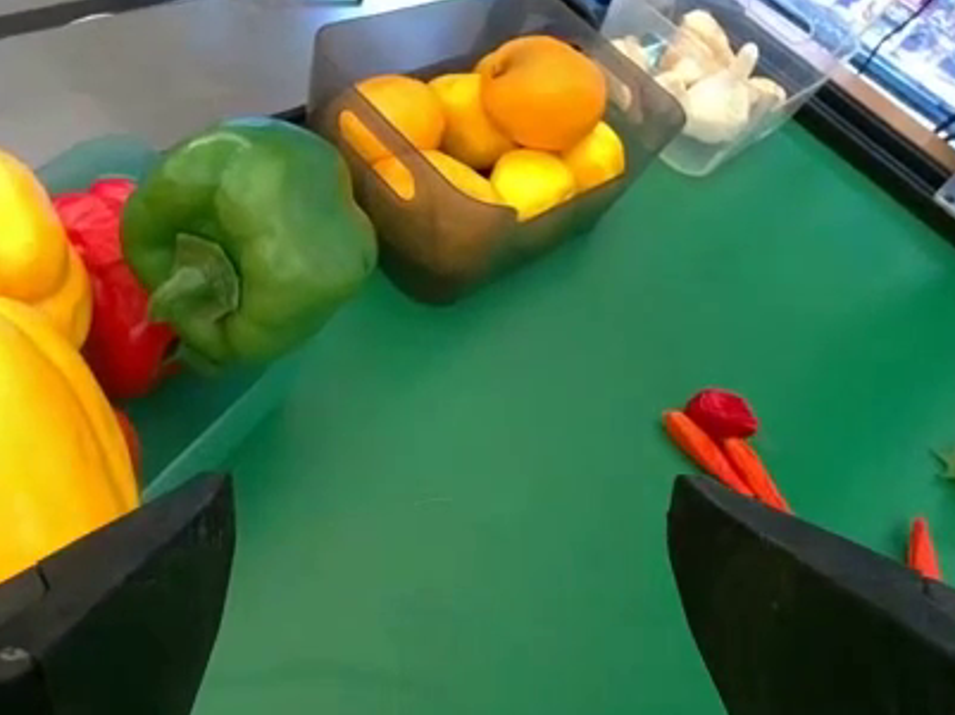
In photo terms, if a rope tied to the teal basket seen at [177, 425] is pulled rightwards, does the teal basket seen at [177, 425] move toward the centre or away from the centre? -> toward the centre
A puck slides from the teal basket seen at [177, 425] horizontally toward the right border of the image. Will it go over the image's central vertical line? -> yes
